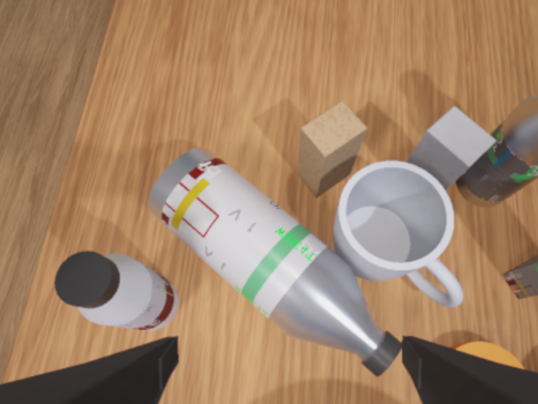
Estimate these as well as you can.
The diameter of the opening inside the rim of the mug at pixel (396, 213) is 70mm.
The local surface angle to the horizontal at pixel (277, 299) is 40°.
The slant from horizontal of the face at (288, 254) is 8°.
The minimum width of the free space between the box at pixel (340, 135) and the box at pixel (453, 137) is 40mm.
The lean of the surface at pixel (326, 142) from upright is 90°.
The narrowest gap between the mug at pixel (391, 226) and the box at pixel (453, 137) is 13mm.
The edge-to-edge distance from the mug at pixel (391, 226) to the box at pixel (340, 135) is 20mm.
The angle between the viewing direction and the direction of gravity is 20°.
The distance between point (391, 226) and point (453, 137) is 101mm.
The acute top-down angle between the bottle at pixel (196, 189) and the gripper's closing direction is 41°.
